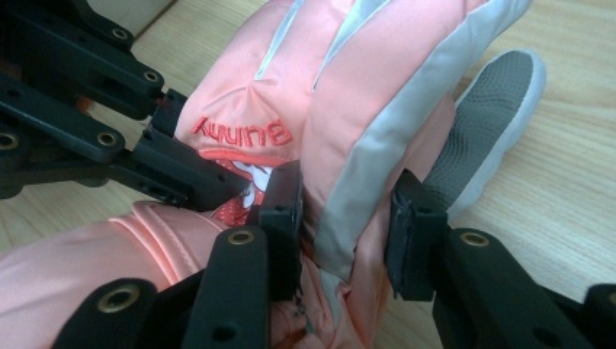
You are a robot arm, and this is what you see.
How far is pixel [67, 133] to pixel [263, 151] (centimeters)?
My estimate is 5.4 centimeters.

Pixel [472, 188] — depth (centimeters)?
Estimated at 11.7 centimeters.

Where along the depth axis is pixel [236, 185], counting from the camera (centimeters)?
That's 9.6 centimeters.

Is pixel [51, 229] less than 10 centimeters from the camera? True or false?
false

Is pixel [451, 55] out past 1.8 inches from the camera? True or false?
true

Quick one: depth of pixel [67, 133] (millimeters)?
Somewhere near 87 millimeters.

